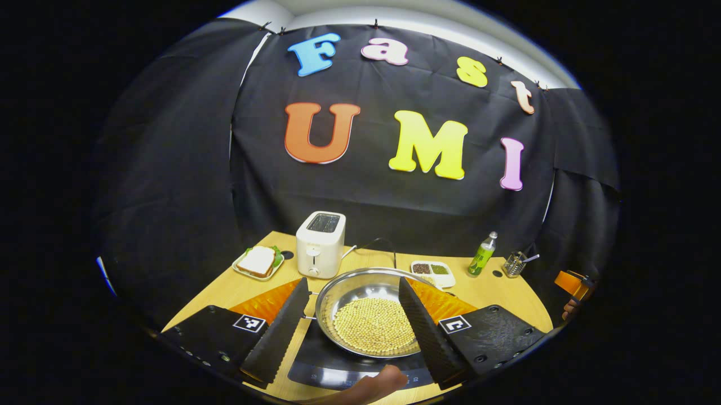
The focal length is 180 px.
Compute the depth of the spot at (x=272, y=100) in camera coordinates. Use centimeters.
Answer:
about 59.5 cm
Compute the depth of the spot at (x=276, y=77) in camera coordinates. Use centimeters.
Answer:
about 55.6 cm
Compute the depth of the spot at (x=335, y=159) in camera coordinates. Use centimeters.
Answer:
about 69.3 cm
Compute the depth of the spot at (x=317, y=143) in camera coordinates. Use centimeters.
Answer:
about 67.2 cm
Compute the depth of the spot at (x=322, y=283) in camera coordinates. Use centimeters.
Answer:
about 45.8 cm
Compute the depth of the spot at (x=298, y=215) in camera coordinates. Use centimeters.
Answer:
about 75.9 cm
Range to the spot at (x=248, y=209) in centimeters?
Answer:
about 72.7 cm
